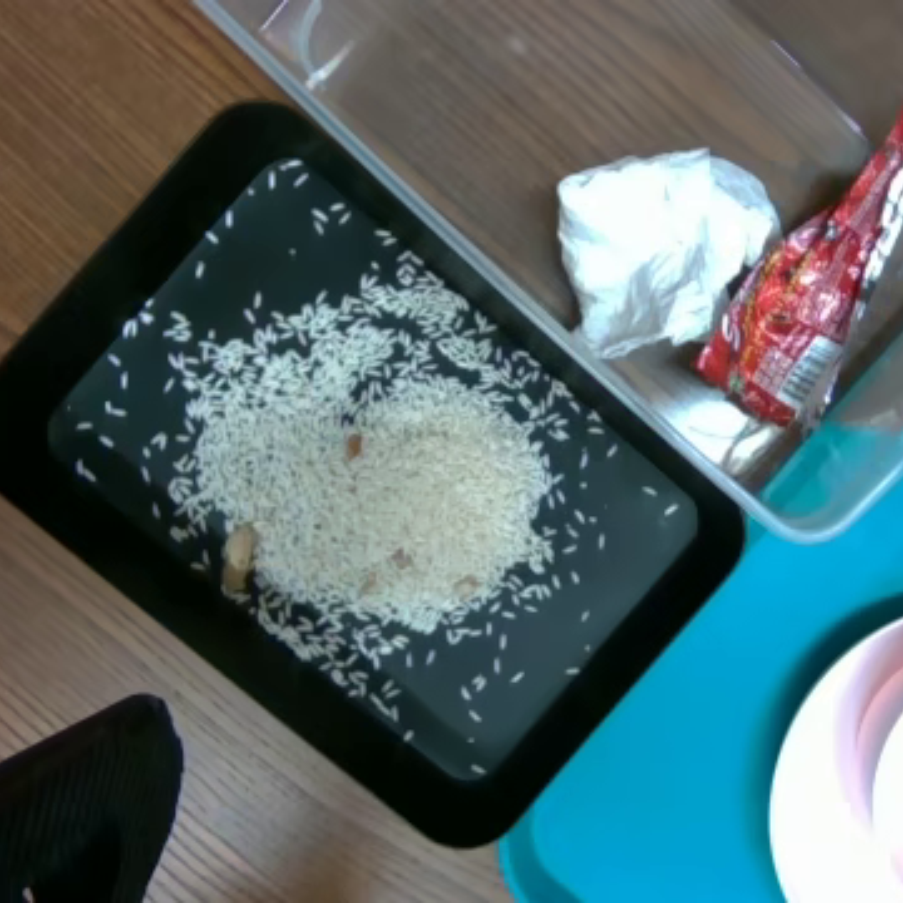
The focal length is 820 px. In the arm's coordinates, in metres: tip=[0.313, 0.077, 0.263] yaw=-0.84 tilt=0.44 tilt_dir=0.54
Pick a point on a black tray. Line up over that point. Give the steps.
Black tray: pixel (48, 390)
Spot straight below the gripper: (516, 516)
Error right in the picture ≈ -0.194 m
Error up in the picture ≈ 0.053 m
Picture right, in the arm's axes = (cos(yaw), sin(yaw)) = (cos(-0.84), sin(-0.84)) = (0.667, -0.745)
Picture up, in the arm's axes = (-sin(yaw), cos(yaw)) = (0.745, 0.667)
Move = error right · picture right + error up · picture up = -0.194 · (0.667, -0.745) + 0.053 · (0.745, 0.667) = (-0.090, 0.180) m
Target = tip + move = (0.313, 0.077) + (-0.090, 0.180) = (0.223, 0.257) m
Distance to move = √((-0.090)² + 0.180²) = 0.201 m
Lined up already (within 0.02 m)? 0.201 ≥ 0.02, so no
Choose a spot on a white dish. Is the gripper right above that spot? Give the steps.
White dish: pixel (834, 864)
Spot straight below the gripper: (516, 516)
Error right in the picture ≈ 0.148 m
Error up in the picture ≈ -0.163 m
Picture right, in the arm's axes = (cos(yaw), sin(yaw)) = (cos(-0.84), sin(-0.84)) = (0.667, -0.745)
Picture up, in the arm's axes = (-sin(yaw), cos(yaw)) = (0.745, 0.667)
Move = error right · picture right + error up · picture up = 0.148 · (0.667, -0.745) + (-0.163) · (0.745, 0.667) = (-0.023, -0.219) m
Target = tip + move = (0.313, 0.077) + (-0.023, -0.219) = (0.290, -0.142) m
Distance to move = √((-0.023)² + (-0.219)²) = 0.220 m
Lined up (within 0.02 m)? 0.220 ≥ 0.02, so no
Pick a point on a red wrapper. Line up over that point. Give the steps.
Red wrapper: pixel (773, 352)
Spot straight below the gripper: (516, 516)
Error right in the picture ≈ 0.105 m
Error up in the picture ≈ 0.071 m
Picture right, in the arm's axes = (cos(yaw), sin(yaw)) = (cos(-0.84), sin(-0.84)) = (0.667, -0.745)
Picture up, in the arm's axes = (-sin(yaw), cos(yaw)) = (0.745, 0.667)
Move = error right · picture right + error up · picture up = 0.105 · (0.667, -0.745) + 0.071 · (0.745, 0.667) = (0.123, -0.031) m
Target = tip + move = (0.313, 0.077) + (0.123, -0.031) = (0.436, 0.046) m
Distance to move = √(0.123² + (-0.031)²) = 0.127 m
Lined up already (within 0.02 m)? 0.127 ≥ 0.02, so no
